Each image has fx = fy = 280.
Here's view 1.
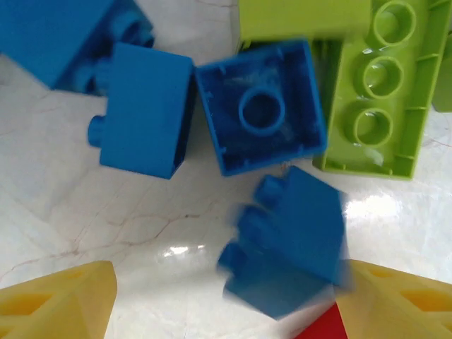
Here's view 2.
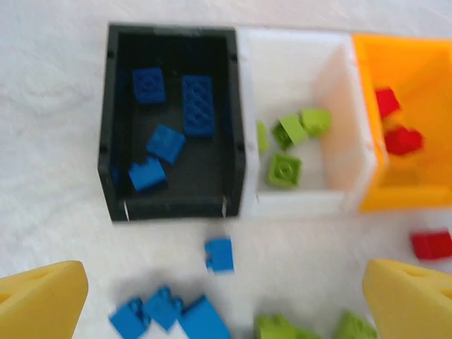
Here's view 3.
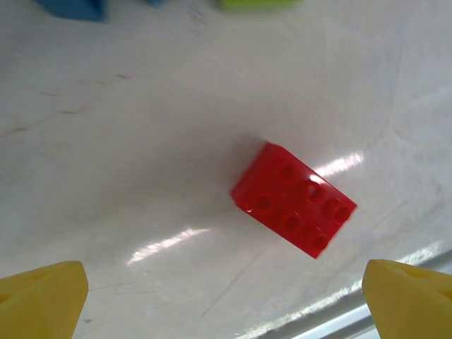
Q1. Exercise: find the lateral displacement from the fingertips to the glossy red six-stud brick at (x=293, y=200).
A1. right by 3.0 centimeters

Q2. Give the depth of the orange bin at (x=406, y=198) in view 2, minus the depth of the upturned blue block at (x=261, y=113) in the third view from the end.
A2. 20.1 centimeters

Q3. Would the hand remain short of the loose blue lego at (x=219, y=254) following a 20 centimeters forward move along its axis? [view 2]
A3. no

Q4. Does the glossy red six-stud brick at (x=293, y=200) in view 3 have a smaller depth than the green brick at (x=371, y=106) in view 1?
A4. no

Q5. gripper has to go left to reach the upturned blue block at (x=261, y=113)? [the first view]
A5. no

